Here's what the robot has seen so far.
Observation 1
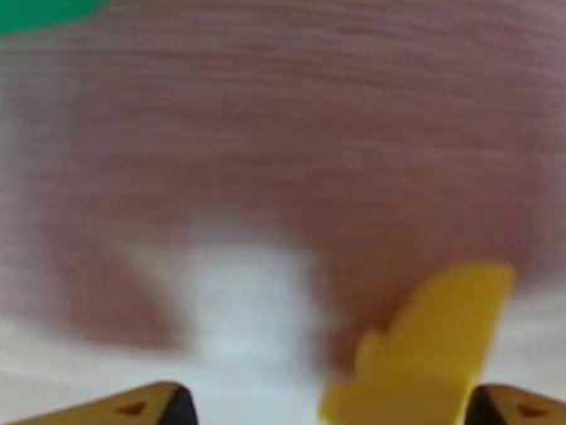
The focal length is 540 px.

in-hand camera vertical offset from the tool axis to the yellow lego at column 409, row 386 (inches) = up 0.5
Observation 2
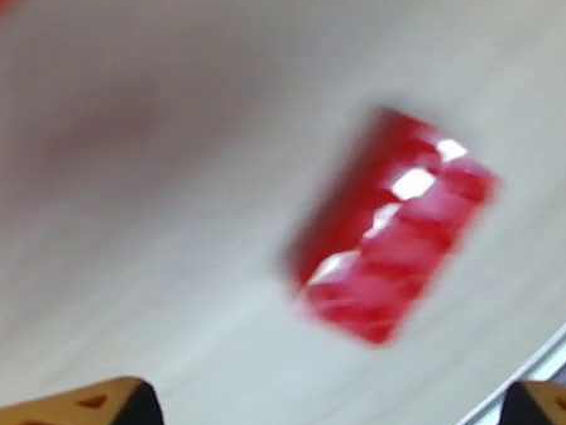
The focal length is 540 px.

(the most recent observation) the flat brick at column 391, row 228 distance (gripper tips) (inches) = 2.4
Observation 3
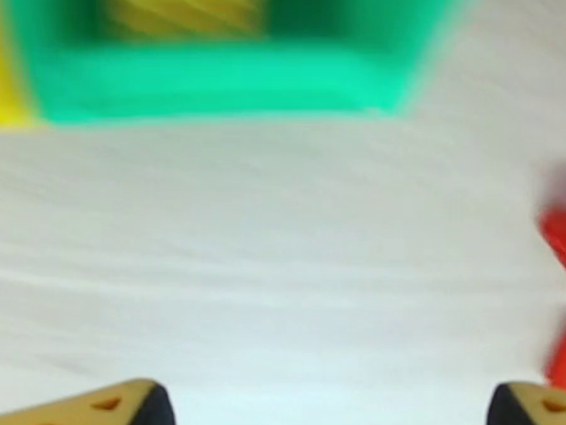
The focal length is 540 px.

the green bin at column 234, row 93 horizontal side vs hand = left
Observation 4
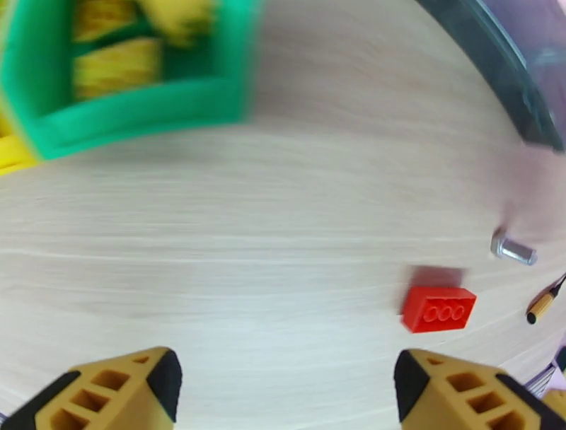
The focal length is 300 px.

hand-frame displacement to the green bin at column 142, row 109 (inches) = left 2.7; up 3.0; forward 2.8
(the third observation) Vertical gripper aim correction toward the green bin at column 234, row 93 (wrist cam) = up
